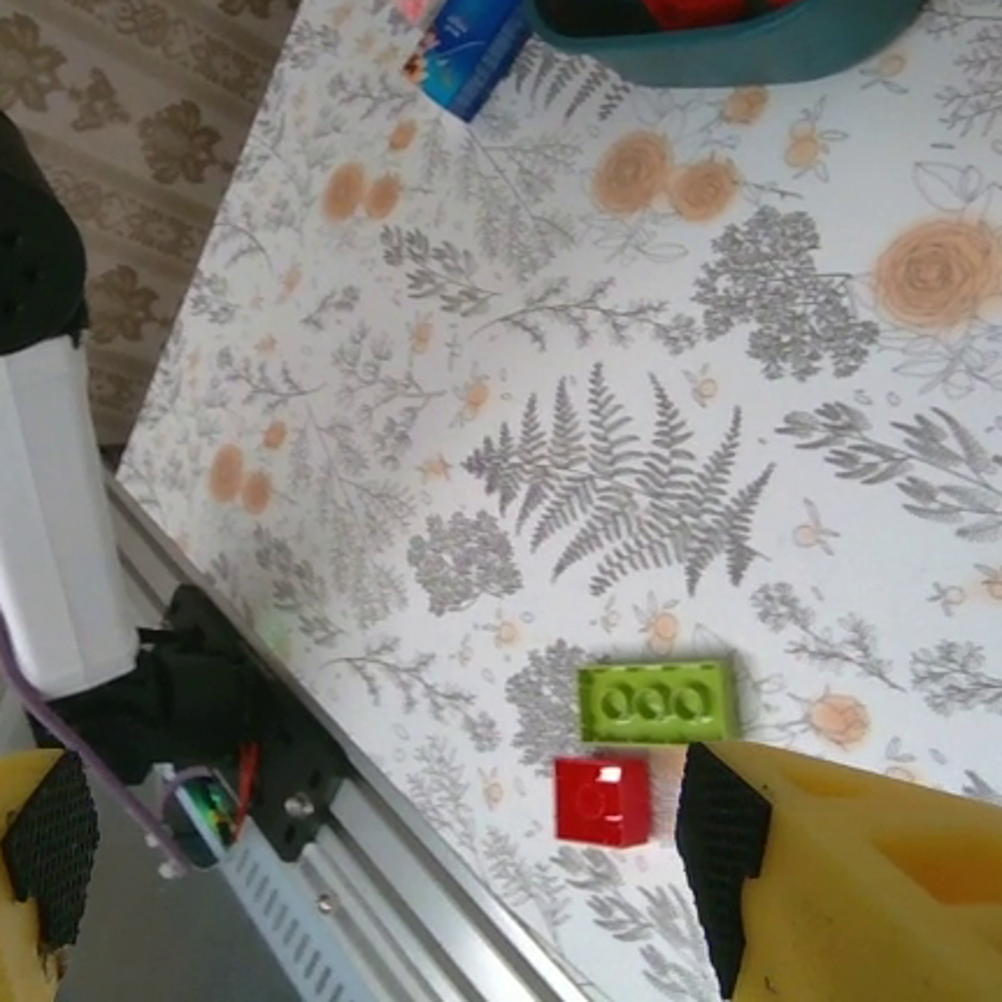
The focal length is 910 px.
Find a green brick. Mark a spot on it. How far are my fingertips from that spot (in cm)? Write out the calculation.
Where the fingertips would meet: at (388, 789), depth ≈ 9.3 cm
Green brick: at (635, 705), depth ≈ 35.9 cm
Forward = object depth - fingertip depth = 35.9 - 9.3 = 26.6 cm
Right of the fingertips ≈ 10.2 cm
Down from the fingertips ≈ 6.8 cm
Distance = sqrt(forward^2 + right^2 + down^2) = sqrt(26.6^2 + 10.2^2 + 6.8^2) = 29.3 cm
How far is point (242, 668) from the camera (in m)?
0.537
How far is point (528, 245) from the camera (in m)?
0.462
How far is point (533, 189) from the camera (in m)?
0.468
